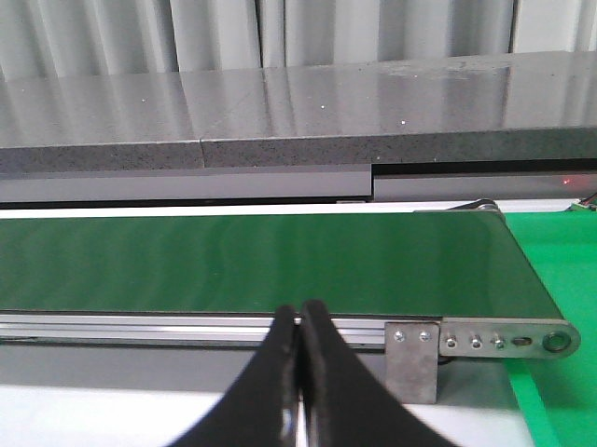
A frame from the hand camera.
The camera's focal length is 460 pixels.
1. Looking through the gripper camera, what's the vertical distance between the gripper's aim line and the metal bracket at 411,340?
104 mm down
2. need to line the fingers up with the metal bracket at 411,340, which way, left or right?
Right
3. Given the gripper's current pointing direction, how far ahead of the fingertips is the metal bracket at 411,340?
141 mm
